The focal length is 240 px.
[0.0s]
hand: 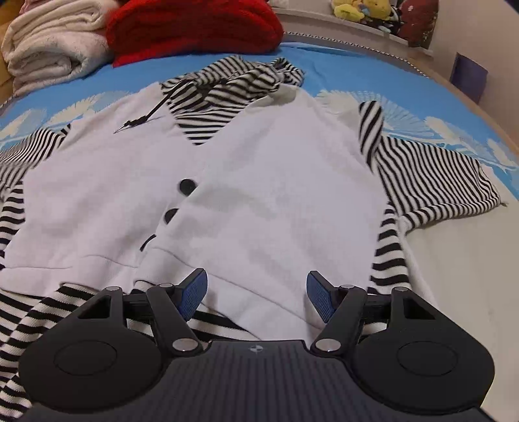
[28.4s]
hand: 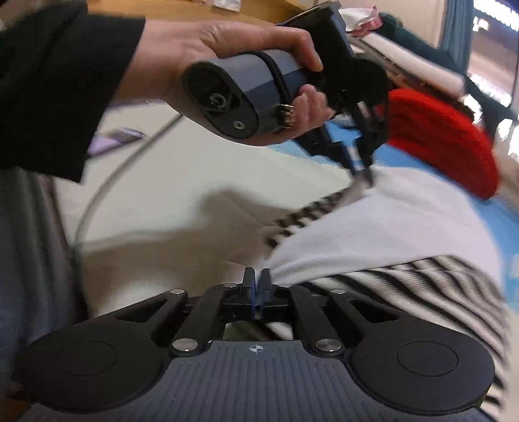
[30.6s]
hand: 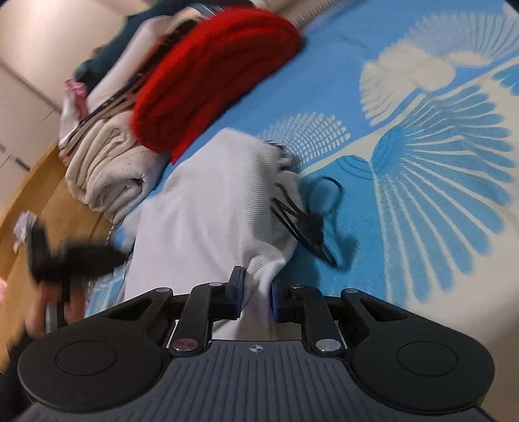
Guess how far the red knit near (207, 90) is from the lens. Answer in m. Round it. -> Its depth is about 0.59 m.
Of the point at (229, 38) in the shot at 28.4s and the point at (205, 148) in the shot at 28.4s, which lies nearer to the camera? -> The nearer one is the point at (229, 38) in the shot at 28.4s.
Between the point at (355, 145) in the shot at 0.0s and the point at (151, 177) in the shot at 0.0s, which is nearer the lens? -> The point at (151, 177) in the shot at 0.0s is nearer.
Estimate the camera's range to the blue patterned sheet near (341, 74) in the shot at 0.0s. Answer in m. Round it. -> Roughly 0.58 m from the viewpoint.
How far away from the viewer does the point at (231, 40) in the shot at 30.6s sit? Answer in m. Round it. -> It's roughly 0.46 m from the lens.
